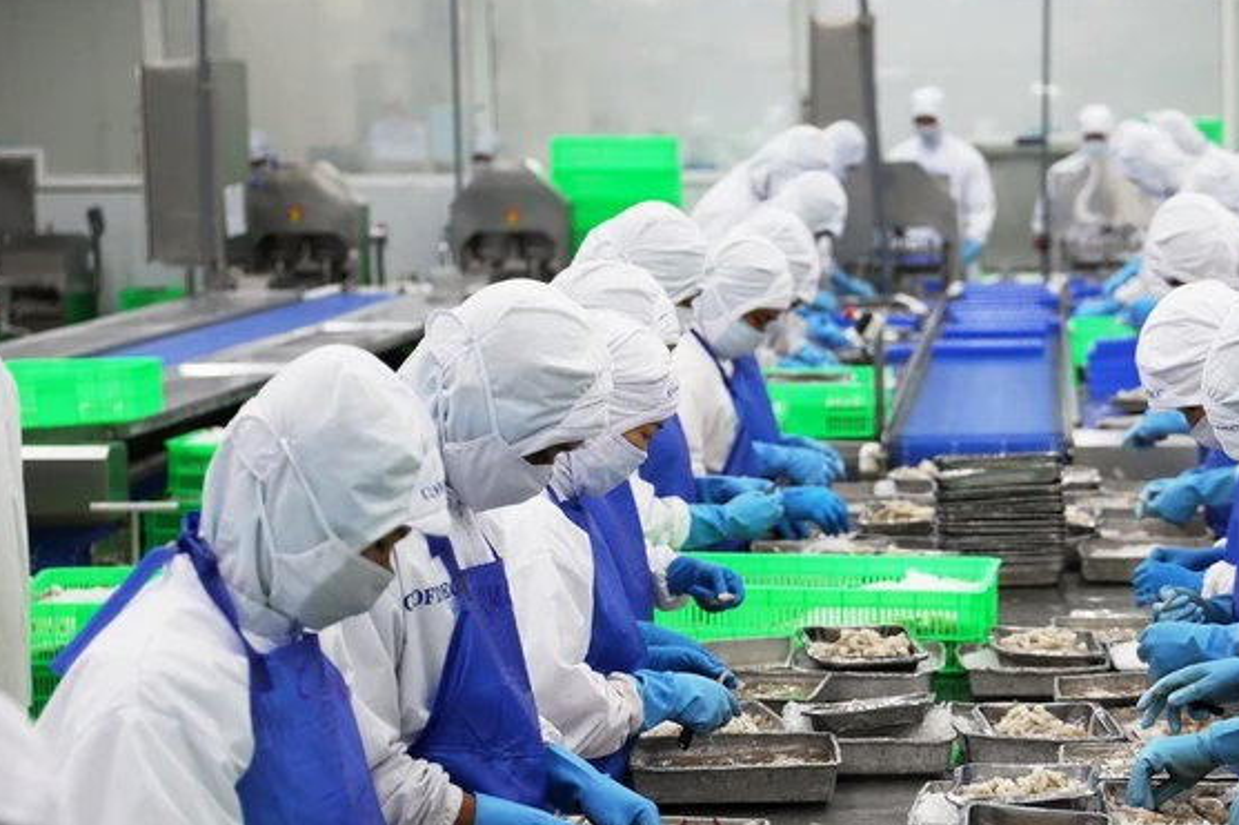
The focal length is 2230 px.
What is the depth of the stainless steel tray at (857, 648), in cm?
412.1
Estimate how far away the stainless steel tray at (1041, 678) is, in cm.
421.5
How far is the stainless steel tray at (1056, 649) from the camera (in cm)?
430.1
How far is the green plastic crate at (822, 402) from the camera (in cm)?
714.6
